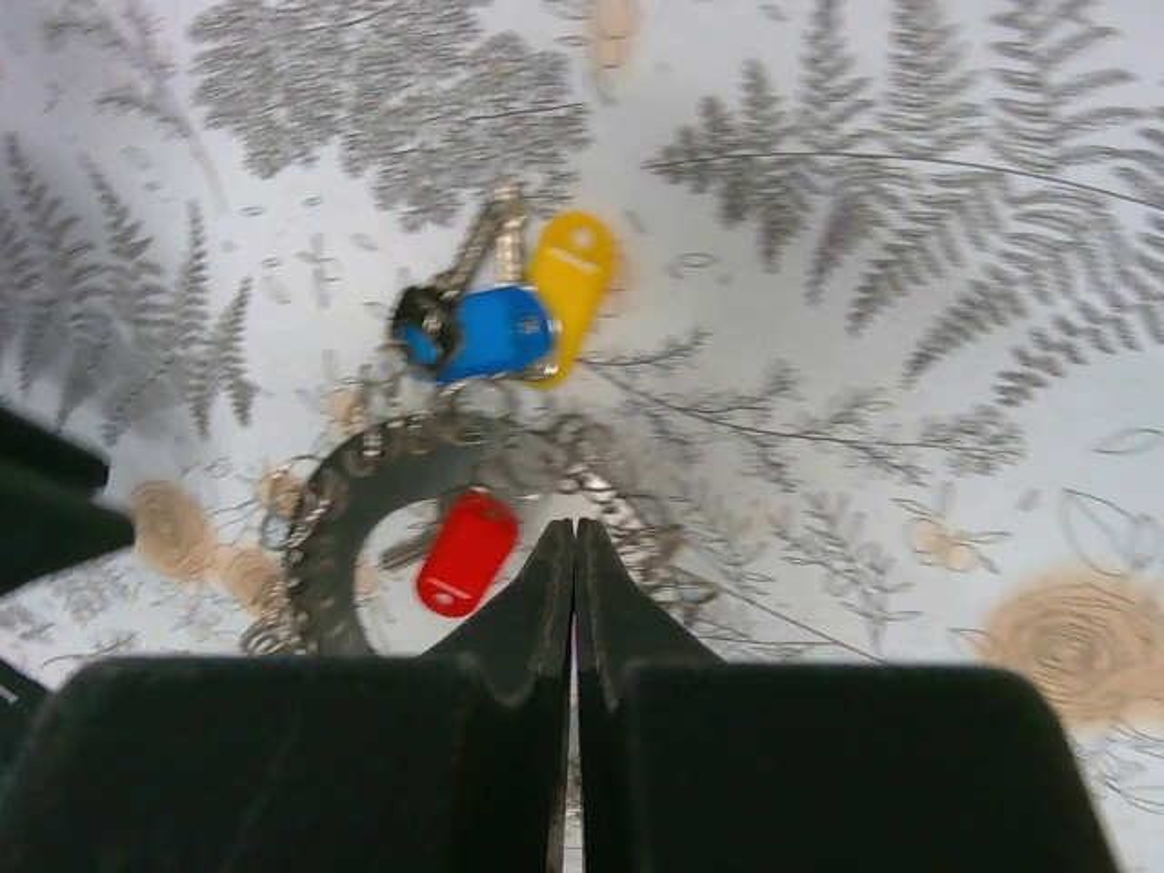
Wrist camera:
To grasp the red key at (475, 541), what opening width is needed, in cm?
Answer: roughly 2.1 cm
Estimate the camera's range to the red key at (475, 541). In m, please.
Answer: roughly 0.215 m
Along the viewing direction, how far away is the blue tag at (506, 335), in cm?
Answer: roughly 19.2 cm
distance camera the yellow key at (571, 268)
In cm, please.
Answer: roughly 18.7 cm
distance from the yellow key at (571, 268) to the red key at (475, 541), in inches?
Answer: roughly 3.3 in
